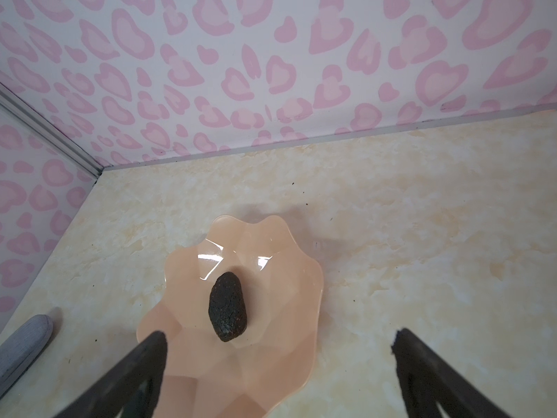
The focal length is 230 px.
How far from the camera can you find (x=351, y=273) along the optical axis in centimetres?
33.1

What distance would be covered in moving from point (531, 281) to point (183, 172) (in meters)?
0.620

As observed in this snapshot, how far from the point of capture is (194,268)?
36.8cm

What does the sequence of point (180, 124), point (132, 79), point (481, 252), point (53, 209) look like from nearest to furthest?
point (481, 252)
point (132, 79)
point (180, 124)
point (53, 209)

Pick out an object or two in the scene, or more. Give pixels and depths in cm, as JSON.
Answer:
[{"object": "lilac oblong case", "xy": [7, 358], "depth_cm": 39.5}]

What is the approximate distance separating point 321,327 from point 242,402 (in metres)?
0.121

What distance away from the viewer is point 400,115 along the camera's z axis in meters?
0.450

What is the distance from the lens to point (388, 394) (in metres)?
0.256

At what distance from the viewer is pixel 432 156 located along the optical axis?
1.269 ft

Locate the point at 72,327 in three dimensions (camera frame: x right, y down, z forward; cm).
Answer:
(-38.2, 20.5, 43.2)

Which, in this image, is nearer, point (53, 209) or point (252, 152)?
point (252, 152)

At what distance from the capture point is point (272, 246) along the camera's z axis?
0.350m

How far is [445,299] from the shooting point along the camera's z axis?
11.16 inches

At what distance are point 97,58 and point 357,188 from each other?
541mm

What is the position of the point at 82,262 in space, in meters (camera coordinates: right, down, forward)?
(-0.430, 0.110, 0.513)

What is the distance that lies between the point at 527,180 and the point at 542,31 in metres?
0.190

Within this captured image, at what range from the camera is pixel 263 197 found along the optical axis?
45.1cm
